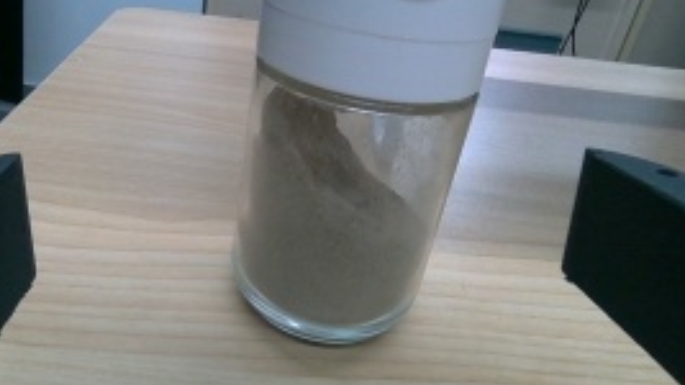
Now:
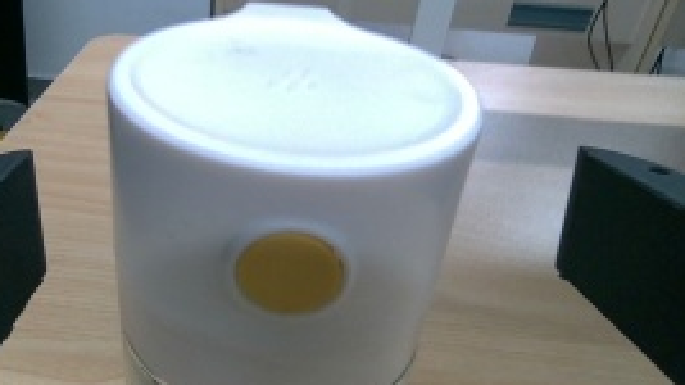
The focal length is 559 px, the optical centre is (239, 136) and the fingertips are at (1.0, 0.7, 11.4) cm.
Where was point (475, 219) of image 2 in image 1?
[481, 143]
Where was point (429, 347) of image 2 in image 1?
[451, 214]
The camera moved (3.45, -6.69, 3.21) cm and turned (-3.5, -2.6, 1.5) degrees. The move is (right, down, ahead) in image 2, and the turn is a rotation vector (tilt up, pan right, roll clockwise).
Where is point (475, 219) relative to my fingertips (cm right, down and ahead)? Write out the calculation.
Same point in image 1: (481, 143)
Lens distortion: small
Without the rotation = (481, 143) rotated by (3.5, 2.6, -1.5) degrees = (512, 102)
Parallax in y = 102 - 219 = -117 px
Pixels from centre = 102 - 136 = -34 px
Depth = (focal length × move down - pixels from centre × move ahead) / parallax = (559 × (-6.69) - (-34) × 3.21) / (-117) = (-3739.71 - (-109.14)) / (-117) = -3630.57 / (-117) = 31.0 cm
Right of the camera = (x - centre x) × depth / focal length = (475 - 239) × 31.0 / 559 = 13.1 cm
Down from the camera = (y - centre y) × depth / focal length = (219 - 136) × 31.0 / 559 = 4.6 cm
Offset = (right, down, depth) - fingertips = (13.1, 4.6, 31.0) - (1.0, 0.7, 11.4) = (12.1, 3.9, 19.6) cm
Between the fingers? no
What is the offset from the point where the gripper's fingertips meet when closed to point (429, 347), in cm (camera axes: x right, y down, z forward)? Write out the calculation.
Same point in image 1: (451, 214)
Lens distortion: small
Without the rotation = (451, 214) rotated by (3.5, 2.6, -1.5) degrees = (481, 175)
Parallax in y = 175 - 347 = -172 px
Pixels from centre = 175 - 136 = 39 px
Depth = (focal length × move down - pixels from centre × move ahead) / parallax = (559 × (-6.69) - 39 × 3.21) / (-172) = (-3739.71 - 125.19) / (-172) = -3864.9 / (-172) = 22.5 cm
Right of the camera = (x - centre x) × depth / focal length = (429 - 239) × 22.5 / 559 = 7.6 cm
Down from the camera = (y - centre y) × depth / focal length = (347 - 136) × 22.5 / 559 = 8.5 cm
Offset = (right, down, depth) - fingertips = (7.6, 8.5, 22.5) - (1.0, 0.7, 11.4) = (6.6, 7.8, 11.1) cm
Between the fingers? no
